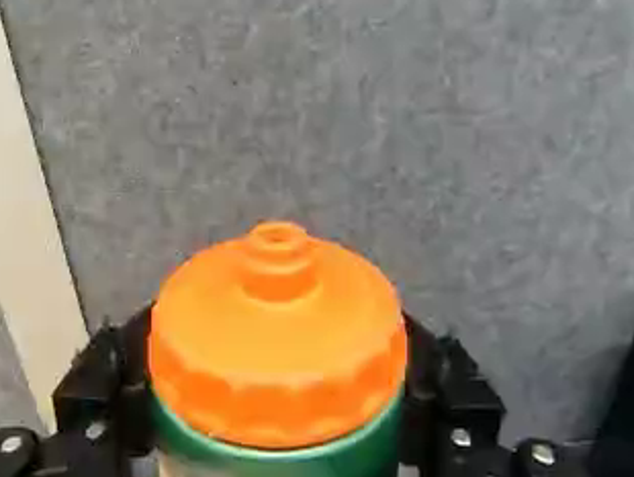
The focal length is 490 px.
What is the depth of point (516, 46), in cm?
22.8
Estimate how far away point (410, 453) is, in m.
0.14
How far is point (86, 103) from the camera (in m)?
0.22
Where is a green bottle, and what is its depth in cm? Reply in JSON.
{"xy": [279, 344], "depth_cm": 10.8}
